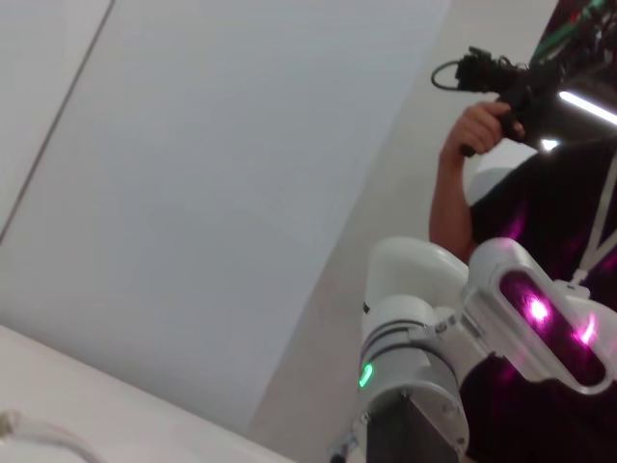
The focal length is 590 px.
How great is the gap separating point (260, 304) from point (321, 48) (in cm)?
33.5

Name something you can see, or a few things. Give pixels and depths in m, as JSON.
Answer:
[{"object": "person", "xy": [511, 210], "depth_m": 0.955}]

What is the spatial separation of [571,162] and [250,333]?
553 mm

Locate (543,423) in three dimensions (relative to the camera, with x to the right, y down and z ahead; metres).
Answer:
(0.327, 0.258, 0.804)

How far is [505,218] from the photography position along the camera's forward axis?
958 millimetres

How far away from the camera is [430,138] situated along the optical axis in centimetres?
129.1

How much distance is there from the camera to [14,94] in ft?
2.078

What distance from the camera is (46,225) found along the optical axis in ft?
2.417

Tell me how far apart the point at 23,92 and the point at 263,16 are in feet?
0.962

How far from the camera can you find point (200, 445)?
68.3cm

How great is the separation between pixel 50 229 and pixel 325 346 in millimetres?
712

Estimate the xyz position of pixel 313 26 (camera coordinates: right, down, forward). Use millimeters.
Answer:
(15, -260, 738)

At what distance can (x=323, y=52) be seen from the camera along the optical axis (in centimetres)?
74.2

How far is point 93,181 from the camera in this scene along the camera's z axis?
73.7cm

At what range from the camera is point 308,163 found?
2.470 ft
